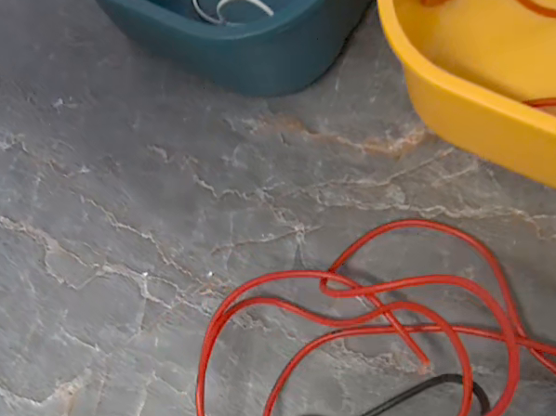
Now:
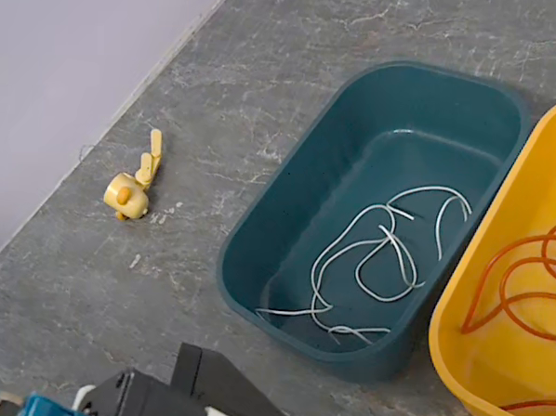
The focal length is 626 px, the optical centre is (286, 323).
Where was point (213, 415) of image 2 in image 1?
moved
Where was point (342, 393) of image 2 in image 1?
[242, 115]
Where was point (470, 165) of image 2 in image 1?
out of view
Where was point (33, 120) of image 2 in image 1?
out of view
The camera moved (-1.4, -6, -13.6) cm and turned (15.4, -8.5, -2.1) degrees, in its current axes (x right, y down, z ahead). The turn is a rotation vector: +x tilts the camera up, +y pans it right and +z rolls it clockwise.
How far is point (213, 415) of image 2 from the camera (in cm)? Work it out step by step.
Match in image 1: it moved, so can't triangulate
Depth by eye ≈ 16.9 cm
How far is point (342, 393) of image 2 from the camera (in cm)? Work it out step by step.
Match in image 1: (242, 115)
Lens distortion: small, but non-square pixels can throw off triangulation
Depth by eye ≈ 47.0 cm
